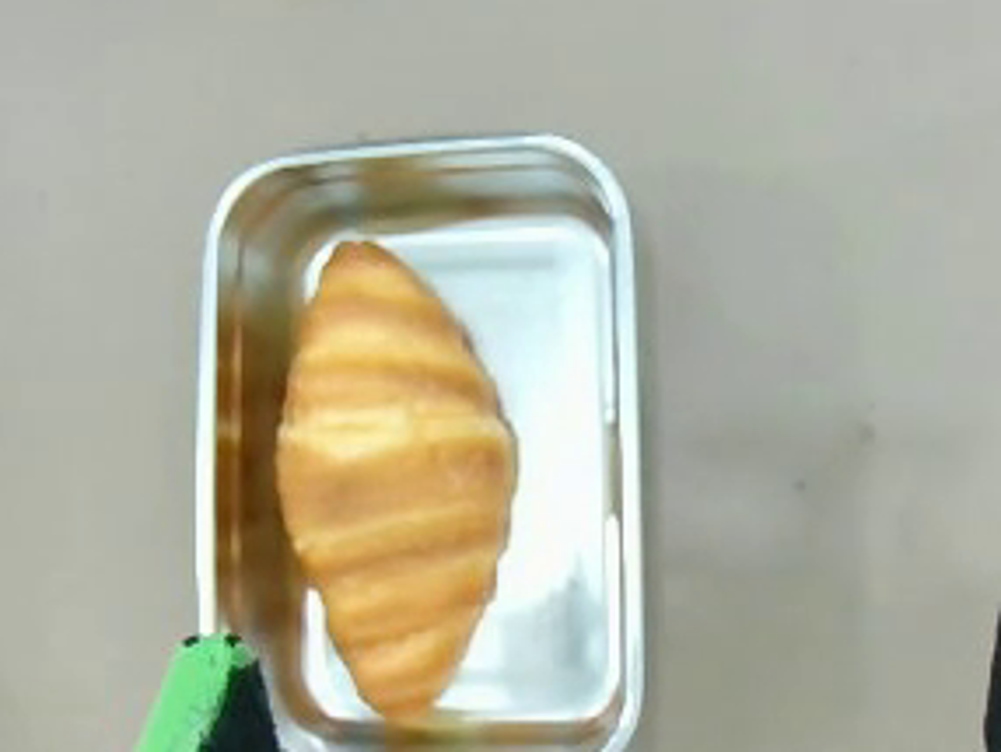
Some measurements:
Operator: Quick question, how long is the golden bread roll @ (393,445) (centimetres)? Just the number.
Robot: 14.0
Operator: Verify: width of the golden bread roll @ (393,445) > 5cm?
Robot: yep
